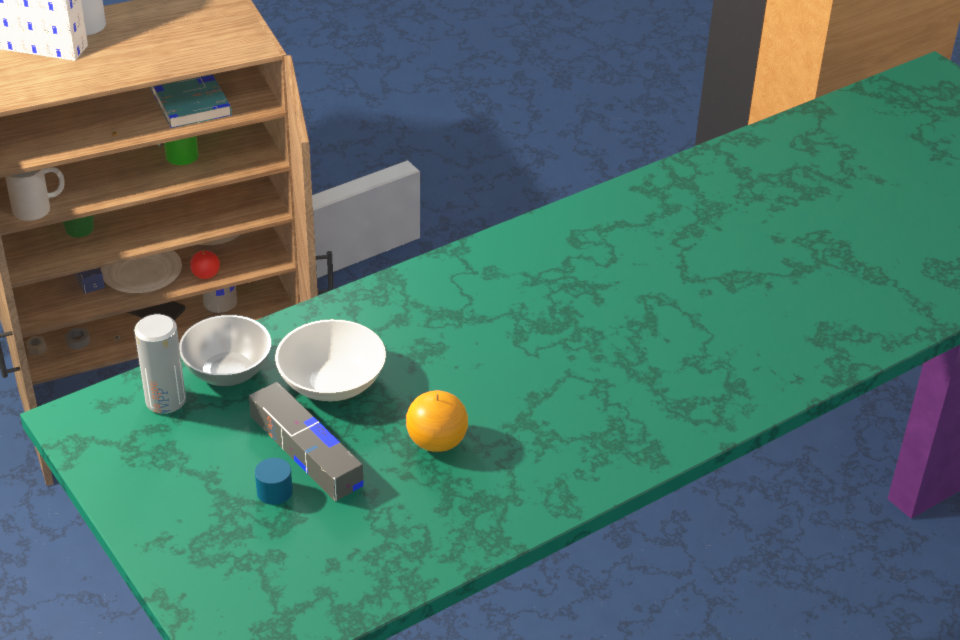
Question: Determine whether the box near x=306, y=441 is positioned at a distance of less than 4 m from the camera.
Answer: Yes

Question: Is the spot at pixel x=409, y=49 nearer the camera than the spot at pixel x=438, y=441, or is it the reverse?
Answer: spot at pixel x=438, y=441

Question: What depth would a depth sensor at the camera report for the can near x=160, y=363? (in metres)
Answer: 2.10

